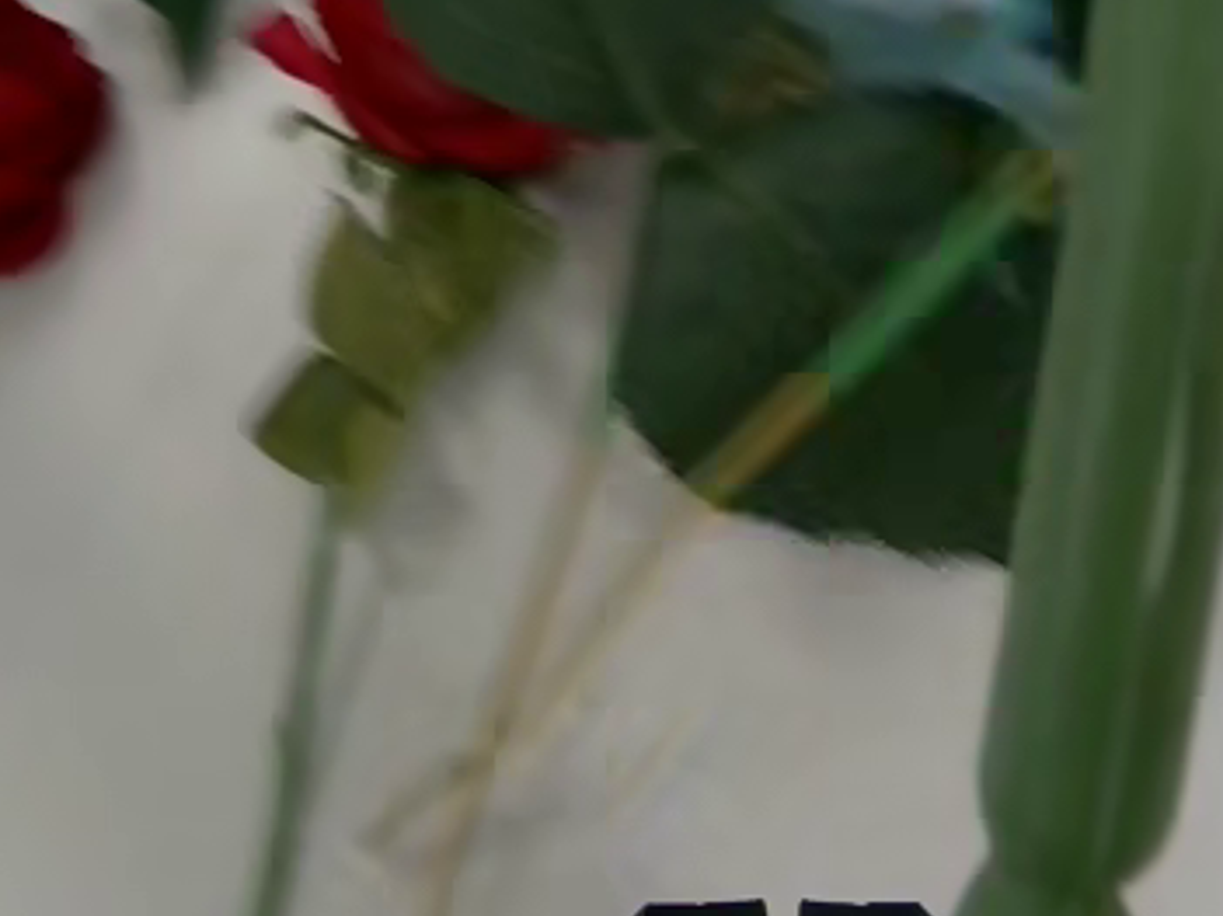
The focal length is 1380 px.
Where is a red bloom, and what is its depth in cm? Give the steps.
Location: (15, 109)
Endpoints: (22, 5), (22, 269)
Span in pixels = 269 - 5 = 264 px
True span ≈ 8.2 cm
Depth = focal length · true span / span in pixels = 1380 · 8.2 / 264 = 42.9 cm
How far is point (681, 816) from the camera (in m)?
0.271
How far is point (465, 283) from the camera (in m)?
0.317
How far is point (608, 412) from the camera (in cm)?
30.9
